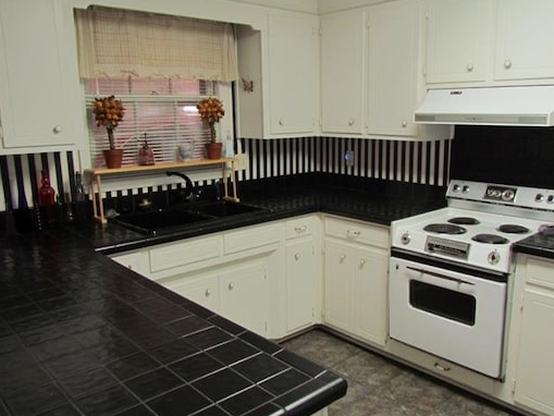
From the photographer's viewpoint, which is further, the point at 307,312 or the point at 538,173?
the point at 307,312

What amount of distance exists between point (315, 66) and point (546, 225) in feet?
6.60

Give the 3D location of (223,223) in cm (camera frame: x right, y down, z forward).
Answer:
(-32, 10, 302)

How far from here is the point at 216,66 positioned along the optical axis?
11.8 feet

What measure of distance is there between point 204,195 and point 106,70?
3.49ft

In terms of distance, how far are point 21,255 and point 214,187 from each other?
61.1 inches

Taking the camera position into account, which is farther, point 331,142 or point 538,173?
point 331,142

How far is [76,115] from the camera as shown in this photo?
2703 mm

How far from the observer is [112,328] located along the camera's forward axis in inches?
60.6

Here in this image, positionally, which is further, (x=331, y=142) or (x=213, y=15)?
(x=331, y=142)

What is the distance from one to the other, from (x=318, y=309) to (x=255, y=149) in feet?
4.31

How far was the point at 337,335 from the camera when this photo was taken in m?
3.61

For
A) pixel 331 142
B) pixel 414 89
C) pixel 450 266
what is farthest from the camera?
pixel 331 142

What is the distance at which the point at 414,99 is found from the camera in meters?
3.21

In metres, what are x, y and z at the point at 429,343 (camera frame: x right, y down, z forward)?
(0.88, 0.79, 2.87)

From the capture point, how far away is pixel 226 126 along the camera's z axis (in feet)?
12.3

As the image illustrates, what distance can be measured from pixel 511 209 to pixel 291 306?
157cm

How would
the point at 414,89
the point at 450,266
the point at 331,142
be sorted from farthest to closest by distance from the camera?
the point at 331,142
the point at 414,89
the point at 450,266

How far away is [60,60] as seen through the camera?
2.62 meters

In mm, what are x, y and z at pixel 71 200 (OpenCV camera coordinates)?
(-1221, -42, 3021)

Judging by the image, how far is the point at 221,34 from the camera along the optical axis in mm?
3588

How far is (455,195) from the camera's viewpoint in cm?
327

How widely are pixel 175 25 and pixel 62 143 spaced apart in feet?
3.95
